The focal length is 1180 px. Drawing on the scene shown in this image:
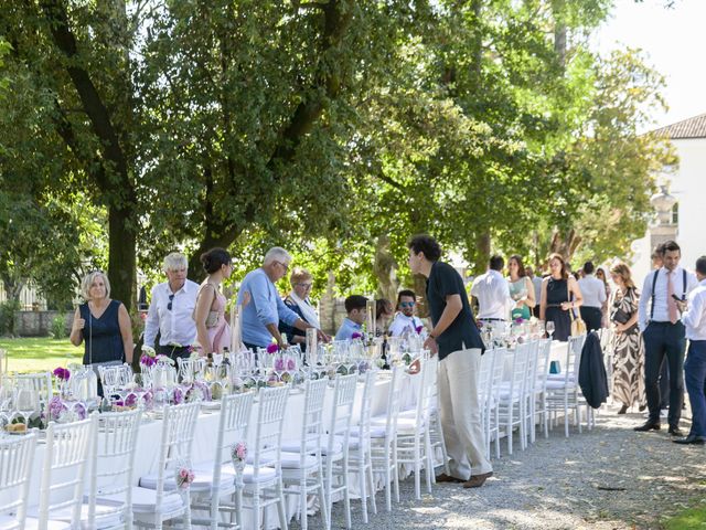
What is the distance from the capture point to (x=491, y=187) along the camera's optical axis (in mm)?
24125

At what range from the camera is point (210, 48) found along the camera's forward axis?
14.6 m

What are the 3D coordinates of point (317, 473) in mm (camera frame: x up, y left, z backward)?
(-1452, 250, -8266)

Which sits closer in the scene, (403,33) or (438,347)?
(438,347)

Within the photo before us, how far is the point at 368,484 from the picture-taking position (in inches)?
358

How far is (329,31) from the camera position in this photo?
49.2 ft

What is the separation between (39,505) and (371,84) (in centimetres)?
1083

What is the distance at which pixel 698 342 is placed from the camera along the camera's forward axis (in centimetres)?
1148

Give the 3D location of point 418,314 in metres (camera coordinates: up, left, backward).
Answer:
(-1.01, -1.35, -24.41)

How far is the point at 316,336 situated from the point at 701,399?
4245mm

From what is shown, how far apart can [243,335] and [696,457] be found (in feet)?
14.3

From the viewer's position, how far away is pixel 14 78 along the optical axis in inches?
495

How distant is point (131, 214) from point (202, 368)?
733 centimetres

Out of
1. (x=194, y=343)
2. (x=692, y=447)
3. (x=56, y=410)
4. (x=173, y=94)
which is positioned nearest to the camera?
(x=56, y=410)

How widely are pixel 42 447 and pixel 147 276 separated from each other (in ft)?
36.6

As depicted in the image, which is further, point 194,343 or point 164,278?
point 164,278

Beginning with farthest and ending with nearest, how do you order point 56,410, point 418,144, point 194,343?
point 418,144, point 194,343, point 56,410

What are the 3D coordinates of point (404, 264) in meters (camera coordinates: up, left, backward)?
(0.01, -1.13, -26.02)

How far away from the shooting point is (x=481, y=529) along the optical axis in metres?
7.83

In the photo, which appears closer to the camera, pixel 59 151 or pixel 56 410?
pixel 56 410

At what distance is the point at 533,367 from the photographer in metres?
12.3

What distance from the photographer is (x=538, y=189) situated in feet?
83.5

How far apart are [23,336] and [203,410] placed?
31820mm
